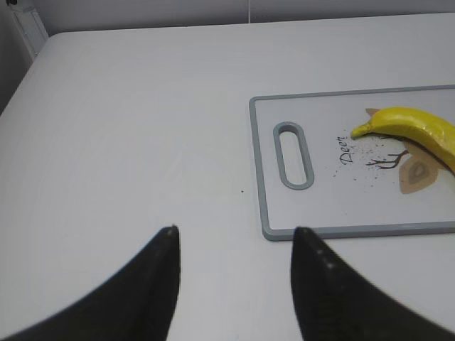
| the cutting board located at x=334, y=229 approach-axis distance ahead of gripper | 0.221 m |
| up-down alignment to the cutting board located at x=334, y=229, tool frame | Down: 0.125 m |
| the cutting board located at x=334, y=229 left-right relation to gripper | Right |
